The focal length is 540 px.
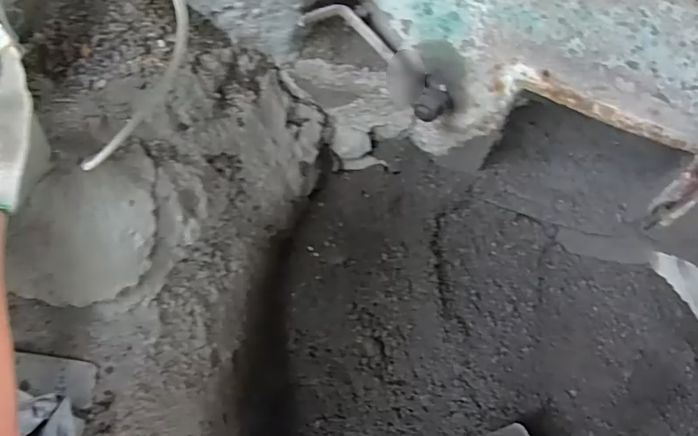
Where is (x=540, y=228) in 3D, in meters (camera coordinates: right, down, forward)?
(0.389, 0.013, 1.064)

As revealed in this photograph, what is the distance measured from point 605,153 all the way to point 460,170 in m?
0.30

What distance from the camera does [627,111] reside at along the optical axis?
74.9 cm

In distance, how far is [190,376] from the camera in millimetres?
783

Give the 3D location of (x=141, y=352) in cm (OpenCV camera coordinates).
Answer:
(-29.4, 18.0, 70.5)

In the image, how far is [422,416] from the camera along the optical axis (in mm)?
1001

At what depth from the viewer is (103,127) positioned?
0.66 metres

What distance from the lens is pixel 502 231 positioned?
1069 millimetres

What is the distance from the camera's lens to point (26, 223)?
1.992 ft

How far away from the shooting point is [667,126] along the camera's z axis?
751 millimetres

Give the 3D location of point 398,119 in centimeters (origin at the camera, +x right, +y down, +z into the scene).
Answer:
(8.9, -18.3, 98.4)

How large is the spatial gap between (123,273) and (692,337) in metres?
1.21

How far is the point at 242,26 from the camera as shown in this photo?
824 millimetres

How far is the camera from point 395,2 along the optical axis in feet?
2.70
